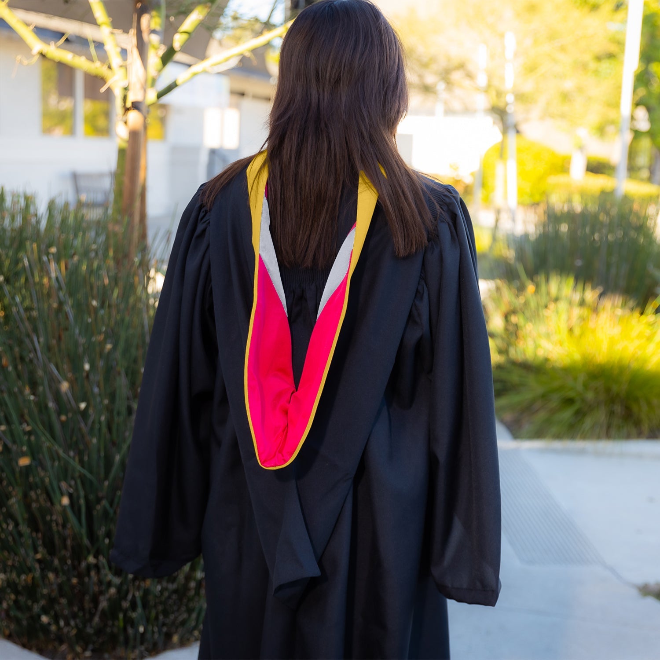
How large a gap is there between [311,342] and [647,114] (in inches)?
852

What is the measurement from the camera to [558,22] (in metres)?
17.0

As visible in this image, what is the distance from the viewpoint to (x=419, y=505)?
60.0 inches

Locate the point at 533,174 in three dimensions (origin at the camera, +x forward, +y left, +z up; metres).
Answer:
(24.67, -6.77, 5.16)

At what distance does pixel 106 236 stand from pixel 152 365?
807 millimetres

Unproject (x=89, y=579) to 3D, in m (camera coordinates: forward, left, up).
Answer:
(2.13, 0.69, -0.72)

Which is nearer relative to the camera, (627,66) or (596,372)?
(596,372)

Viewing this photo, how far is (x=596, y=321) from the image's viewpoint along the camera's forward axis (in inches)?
191

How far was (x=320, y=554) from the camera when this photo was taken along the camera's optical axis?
4.90ft

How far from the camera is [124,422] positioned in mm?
2174

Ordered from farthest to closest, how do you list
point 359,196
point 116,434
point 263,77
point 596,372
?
point 263,77, point 596,372, point 116,434, point 359,196

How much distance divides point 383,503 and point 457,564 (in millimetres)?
212

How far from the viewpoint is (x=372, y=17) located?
1.45 meters

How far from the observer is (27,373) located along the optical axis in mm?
2162

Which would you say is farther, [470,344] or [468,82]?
[468,82]

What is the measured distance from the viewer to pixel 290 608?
1.57m

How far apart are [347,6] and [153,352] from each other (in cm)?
84

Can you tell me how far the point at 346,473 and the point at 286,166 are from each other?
0.62 m

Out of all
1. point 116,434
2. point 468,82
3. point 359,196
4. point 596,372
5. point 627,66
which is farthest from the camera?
point 468,82

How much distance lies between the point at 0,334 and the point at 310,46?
1.29m

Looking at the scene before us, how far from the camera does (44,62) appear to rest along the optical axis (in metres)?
10.3

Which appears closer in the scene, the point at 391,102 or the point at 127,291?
the point at 391,102

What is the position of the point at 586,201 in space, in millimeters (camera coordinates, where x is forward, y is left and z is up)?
(5613, -1936, 969)
